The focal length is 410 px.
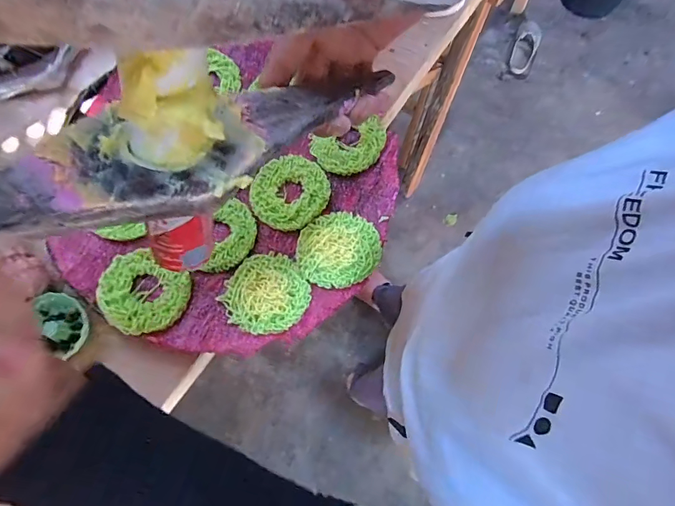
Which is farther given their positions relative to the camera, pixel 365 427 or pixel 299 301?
pixel 365 427

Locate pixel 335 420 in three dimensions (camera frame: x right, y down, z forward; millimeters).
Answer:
(-6, 491, 1213)

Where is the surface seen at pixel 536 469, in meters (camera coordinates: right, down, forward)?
(0.098, 0.107, 0.205)

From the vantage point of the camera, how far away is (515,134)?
1.451 m

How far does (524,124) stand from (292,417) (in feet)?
4.096

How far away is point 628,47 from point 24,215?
6.711 ft

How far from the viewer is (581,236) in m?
0.247

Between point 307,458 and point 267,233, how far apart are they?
963mm

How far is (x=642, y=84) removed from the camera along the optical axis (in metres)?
1.550

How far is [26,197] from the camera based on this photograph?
0.492 feet

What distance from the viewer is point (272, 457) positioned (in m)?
1.157

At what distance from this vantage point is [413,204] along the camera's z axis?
1.394 m

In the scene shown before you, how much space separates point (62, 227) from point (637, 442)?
0.804ft

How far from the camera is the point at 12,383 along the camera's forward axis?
180 mm

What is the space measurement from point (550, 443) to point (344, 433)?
108.9 centimetres

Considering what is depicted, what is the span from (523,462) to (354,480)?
1.090m

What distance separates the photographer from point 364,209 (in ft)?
1.385

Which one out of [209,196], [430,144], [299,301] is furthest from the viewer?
[430,144]

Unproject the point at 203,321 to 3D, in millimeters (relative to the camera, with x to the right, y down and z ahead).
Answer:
(-124, 64, 382)

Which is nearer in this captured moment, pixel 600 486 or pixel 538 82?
pixel 600 486

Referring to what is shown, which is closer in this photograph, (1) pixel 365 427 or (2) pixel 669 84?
(1) pixel 365 427

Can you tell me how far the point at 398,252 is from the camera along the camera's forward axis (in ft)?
4.499

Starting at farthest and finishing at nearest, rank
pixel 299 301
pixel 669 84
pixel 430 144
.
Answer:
1. pixel 669 84
2. pixel 430 144
3. pixel 299 301
